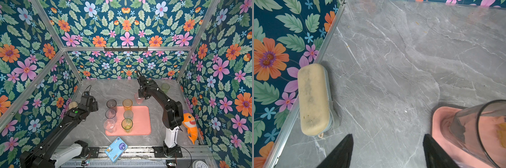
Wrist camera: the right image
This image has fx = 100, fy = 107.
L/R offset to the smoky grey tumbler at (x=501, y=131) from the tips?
From here, 0.195 metres to the right.
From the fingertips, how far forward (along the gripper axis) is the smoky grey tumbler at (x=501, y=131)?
0.057 metres more.
